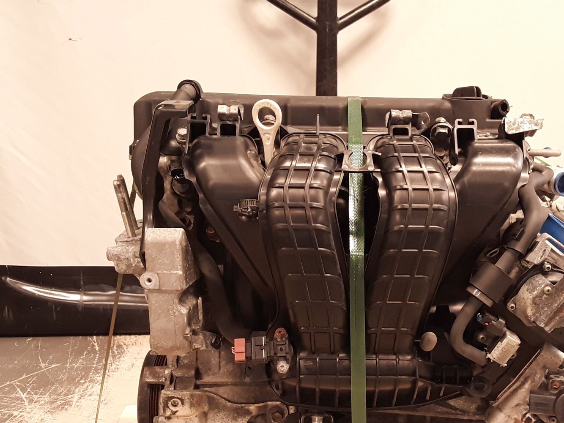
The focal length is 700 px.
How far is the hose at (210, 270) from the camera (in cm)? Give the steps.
Edges: (162, 199), (234, 339)
Actual size ≈ 20.5 cm
Size in the image = √((234 − 162)² + (339 − 199)²) = 157 px
Distance = focal length × actual size / size in the image = 700 × 20.5 / 157 = 91.4 cm
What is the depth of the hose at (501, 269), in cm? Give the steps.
Edges: (543, 166), (464, 358)
Actual size ≈ 26.2 cm
Size in the image = √((543 − 464)² + (358 − 166)²) = 208 px
Distance = focal length × actual size / size in the image = 700 × 26.2 / 208 = 88.2 cm
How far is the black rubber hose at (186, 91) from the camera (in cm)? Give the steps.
Edges: (170, 98), (200, 98)
Actual size ≈ 4.1 cm
Size in the image = 200 − 170 = 30 px
Distance = focal length × actual size / size in the image = 700 × 4.1 / 30 = 95.7 cm
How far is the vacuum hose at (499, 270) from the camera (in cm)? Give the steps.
Edges: (542, 165), (464, 356)
Actual size ≈ 26.1 cm
Size in the image = √((542 − 464)² + (356 − 165)²) = 206 px
Distance = focal length × actual size / size in the image = 700 × 26.1 / 206 = 88.7 cm
